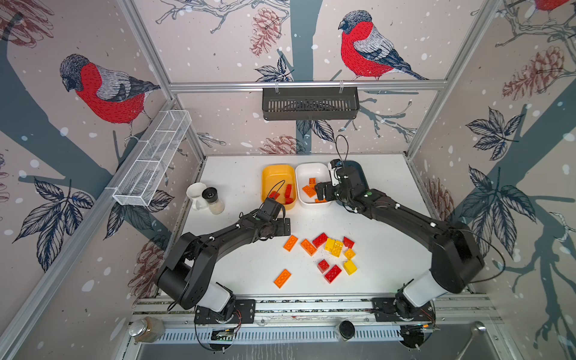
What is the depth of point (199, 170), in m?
1.230
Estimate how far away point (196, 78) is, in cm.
93.8
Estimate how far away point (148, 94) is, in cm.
85.5
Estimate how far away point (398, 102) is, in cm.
103.4
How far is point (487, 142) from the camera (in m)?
0.748
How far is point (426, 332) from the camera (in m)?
0.705
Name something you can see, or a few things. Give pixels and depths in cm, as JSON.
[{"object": "yellow lego brick", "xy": [350, 267], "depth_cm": 82.7}, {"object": "orange lego brick", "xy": [306, 244], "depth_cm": 89.8}, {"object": "red lego brick", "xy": [332, 275], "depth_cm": 81.6}, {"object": "orange lego brick", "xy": [291, 241], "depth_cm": 90.3}, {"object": "glass jar", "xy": [149, 329], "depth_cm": 64.6}, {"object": "small red lego brick", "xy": [323, 266], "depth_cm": 81.1}]
